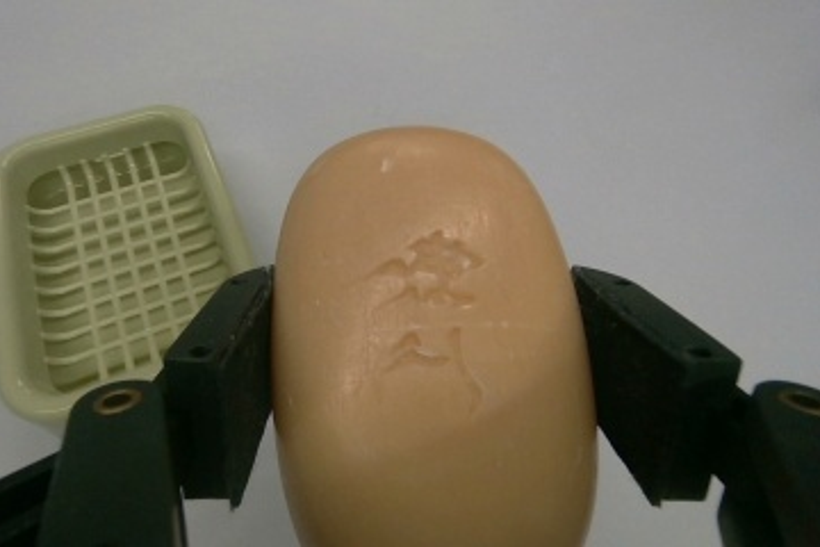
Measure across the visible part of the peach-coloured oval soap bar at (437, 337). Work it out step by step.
Real size ≈ 5.2 cm
Edges: (274, 337), (581, 337)
Size in pixels = 581 - 274 = 307 px
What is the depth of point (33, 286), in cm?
17.3
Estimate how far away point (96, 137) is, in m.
0.201
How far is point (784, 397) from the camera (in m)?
0.063
